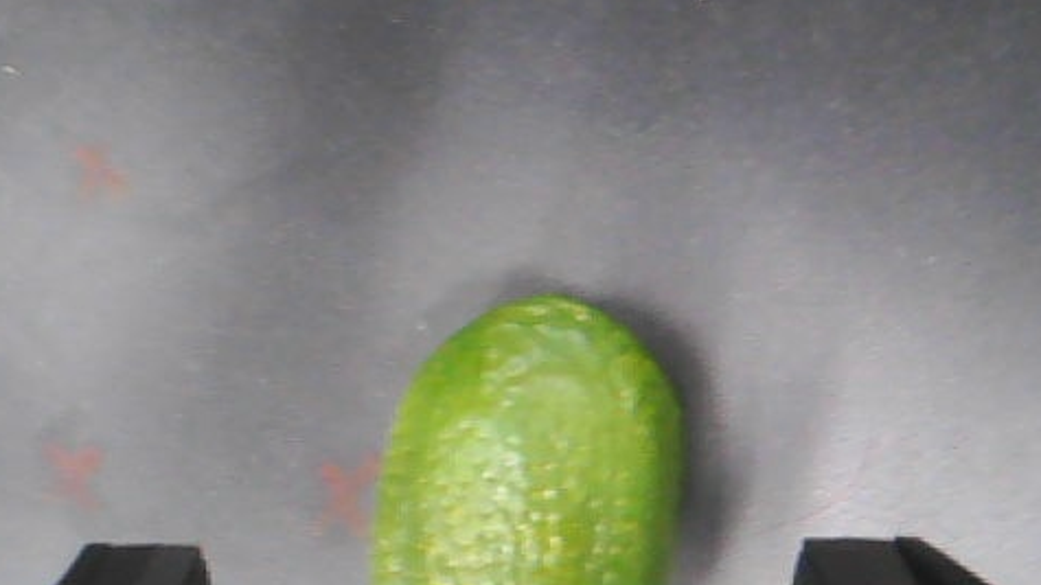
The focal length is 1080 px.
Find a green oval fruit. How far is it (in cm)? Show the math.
Position in the image: (533, 459)
Endpoints: (375, 531), (666, 567)
Apparent size = √((666 − 375)² + (567 − 531)²) = 293 px
Physical size ≈ 4.7 cm
Distance from the camera = focal length × physical size / apparent size = 1080 × 4.7 / 293 = 17.3 cm
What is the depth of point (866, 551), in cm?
11.4
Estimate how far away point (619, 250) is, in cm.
20.7
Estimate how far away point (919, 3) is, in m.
0.20
